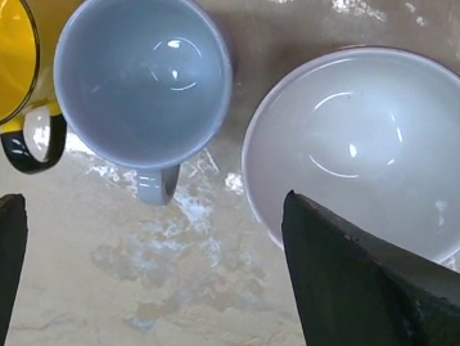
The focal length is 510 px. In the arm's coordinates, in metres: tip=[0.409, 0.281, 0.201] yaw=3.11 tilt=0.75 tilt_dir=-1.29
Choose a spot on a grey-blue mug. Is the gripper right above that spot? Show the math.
Grey-blue mug: pixel (143, 64)
Where the gripper would land: (208, 151)
Offset right in the picture ≈ -0.052 m
Offset up in the picture ≈ 0.037 m
Picture right, in the arm's axes = (cos(yaw), sin(yaw)) = (cos(3.11), sin(3.11)) = (-1.000, 0.032)
Picture up, in the arm's axes = (-sin(yaw), cos(yaw)) = (-0.032, -1.000)
Move = offset right * picture right + offset up * picture up = -0.052 * (-1.000, 0.032) + 0.037 * (-0.032, -1.000) = (0.051, -0.039) m
Goal = tip + move = (0.409, 0.281) + (0.051, -0.039) = (0.460, 0.242) m
Length of the move = sqrt(0.051^2 + (-0.039)^2) = 0.064 m
Lined up (within 0.02 m)? 0.064 >= 0.02, so no
